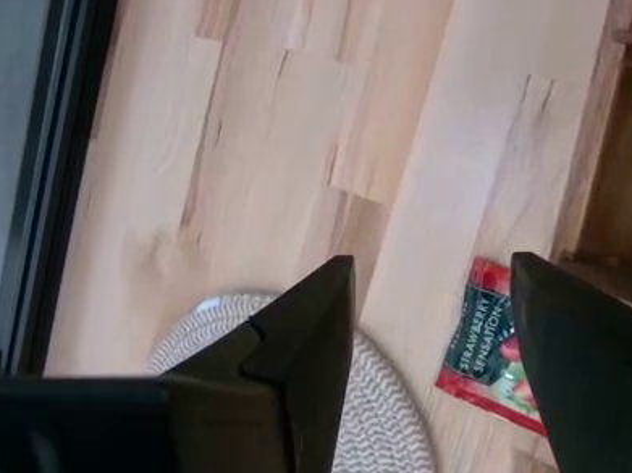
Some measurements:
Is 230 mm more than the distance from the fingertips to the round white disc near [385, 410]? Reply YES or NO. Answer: YES
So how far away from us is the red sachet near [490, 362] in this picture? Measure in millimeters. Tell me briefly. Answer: 236 mm or so.
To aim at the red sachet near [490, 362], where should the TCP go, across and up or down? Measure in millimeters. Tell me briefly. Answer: That's 36 mm to the right and 99 mm down.
